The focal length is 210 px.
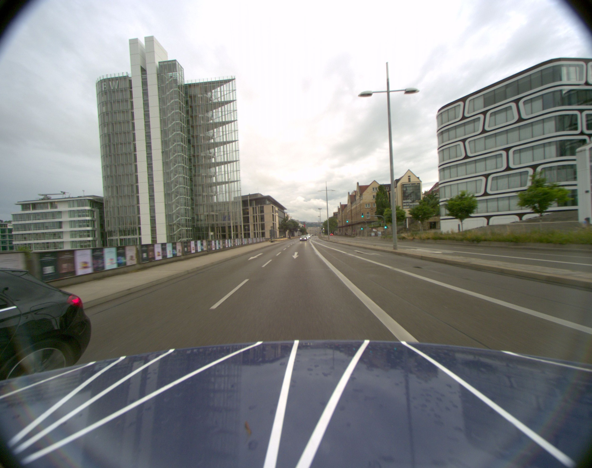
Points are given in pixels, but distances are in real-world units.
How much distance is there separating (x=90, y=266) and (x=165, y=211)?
75.3 meters

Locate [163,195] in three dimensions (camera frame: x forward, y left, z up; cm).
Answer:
(7150, 4607, 1417)

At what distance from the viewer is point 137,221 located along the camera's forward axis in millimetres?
72570

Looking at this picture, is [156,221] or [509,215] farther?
[156,221]

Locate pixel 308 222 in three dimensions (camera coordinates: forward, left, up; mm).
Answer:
(71358, -3924, 4815)

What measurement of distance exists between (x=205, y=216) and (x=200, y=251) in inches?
2657

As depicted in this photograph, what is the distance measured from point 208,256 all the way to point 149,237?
70895 millimetres

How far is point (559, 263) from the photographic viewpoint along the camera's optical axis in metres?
9.92

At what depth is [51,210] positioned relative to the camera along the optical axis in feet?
249

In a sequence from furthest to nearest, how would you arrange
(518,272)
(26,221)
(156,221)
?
1. (26,221)
2. (156,221)
3. (518,272)

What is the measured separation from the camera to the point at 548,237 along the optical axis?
659 inches

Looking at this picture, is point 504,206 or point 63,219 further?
point 63,219

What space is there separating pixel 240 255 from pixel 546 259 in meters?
19.7

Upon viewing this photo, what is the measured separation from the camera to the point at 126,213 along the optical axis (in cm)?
7375

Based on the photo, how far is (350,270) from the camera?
9.43 meters

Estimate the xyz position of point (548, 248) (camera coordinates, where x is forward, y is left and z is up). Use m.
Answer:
(15.60, -18.88, -0.92)

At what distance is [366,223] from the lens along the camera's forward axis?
7706cm

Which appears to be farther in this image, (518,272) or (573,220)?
(573,220)

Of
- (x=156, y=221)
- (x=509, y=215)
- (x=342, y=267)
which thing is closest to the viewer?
(x=342, y=267)

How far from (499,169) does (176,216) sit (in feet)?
283

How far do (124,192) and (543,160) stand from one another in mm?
105749

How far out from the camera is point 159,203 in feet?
235

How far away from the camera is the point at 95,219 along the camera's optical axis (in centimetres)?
7808
